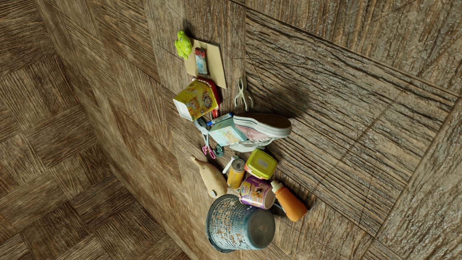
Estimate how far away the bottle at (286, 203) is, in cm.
109.4
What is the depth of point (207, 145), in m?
1.37
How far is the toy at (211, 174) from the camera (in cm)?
145.1
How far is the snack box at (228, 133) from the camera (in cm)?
113.3
